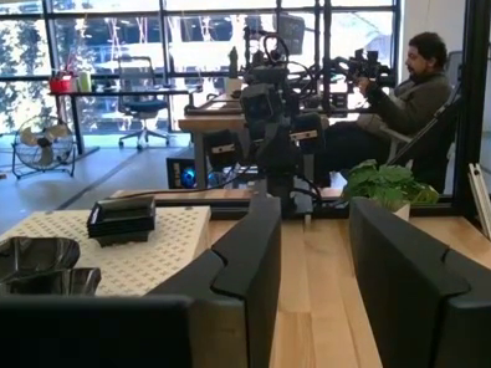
Operator: Based on this wrist cam shot, is the dark rounded dish @ (x=20, y=257) left of where the TCP is now?
A. No B. Yes
Robot: B.
Operator: What's the gripper-frame vertical offset between the gripper's line and the dark rounded dish @ (x=20, y=257)?
A. down: 0.15 metres B. up: 0.15 metres
Robot: A.
